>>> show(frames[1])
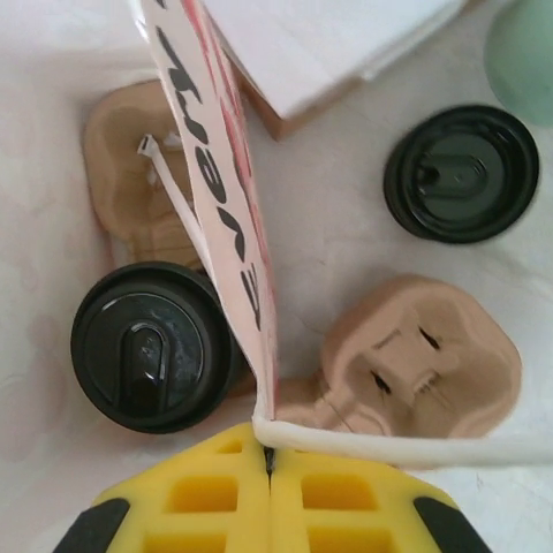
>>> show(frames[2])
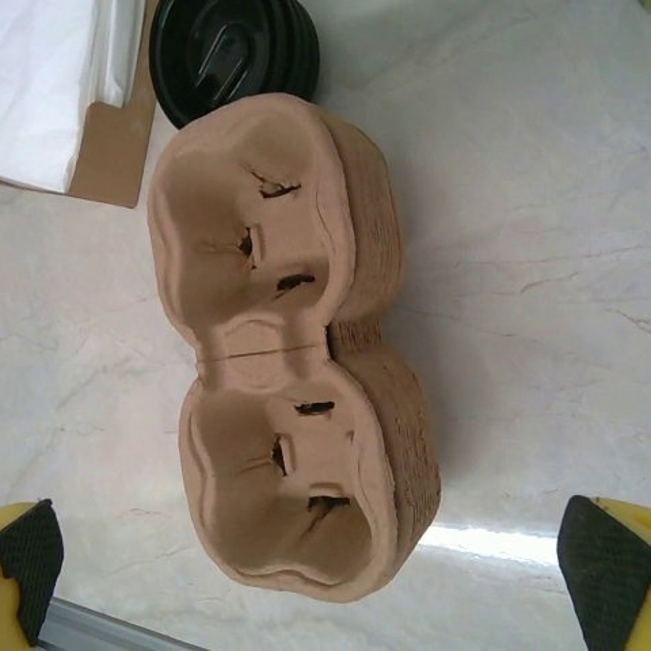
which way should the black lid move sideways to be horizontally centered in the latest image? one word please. right
